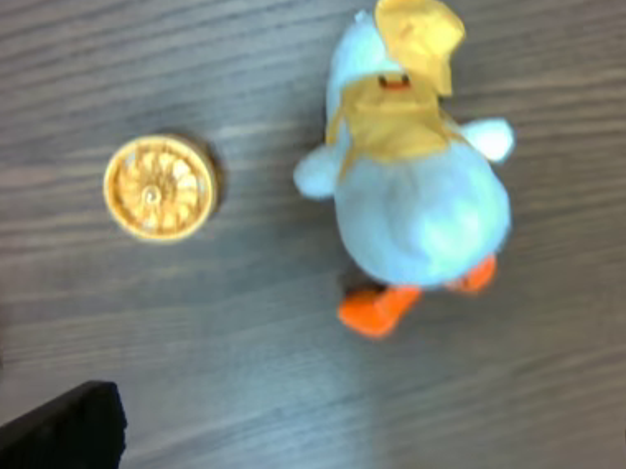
Prompt: If crop_x is updated from the yellow disc's center x to the duck's center x, does the crop move toward the right or left?
Response: Right

Prompt: If the camera were level and pointing due south, would the yellow disc be toward the east or west?
Response: East

